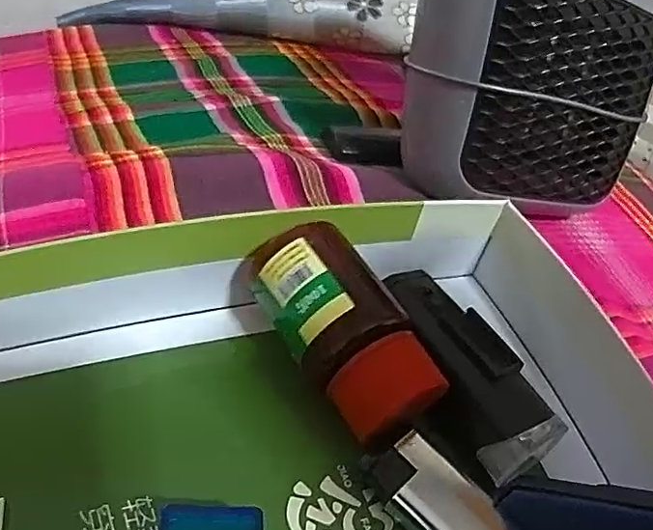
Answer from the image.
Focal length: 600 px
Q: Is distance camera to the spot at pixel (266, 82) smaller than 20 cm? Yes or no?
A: no
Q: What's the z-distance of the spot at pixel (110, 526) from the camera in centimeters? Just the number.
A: 11.8
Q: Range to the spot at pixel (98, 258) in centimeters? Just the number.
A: 14.5
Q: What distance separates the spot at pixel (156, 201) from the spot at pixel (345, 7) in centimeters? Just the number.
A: 23.2
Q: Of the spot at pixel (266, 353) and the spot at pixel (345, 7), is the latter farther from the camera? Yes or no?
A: yes
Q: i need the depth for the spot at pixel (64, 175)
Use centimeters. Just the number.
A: 21.3
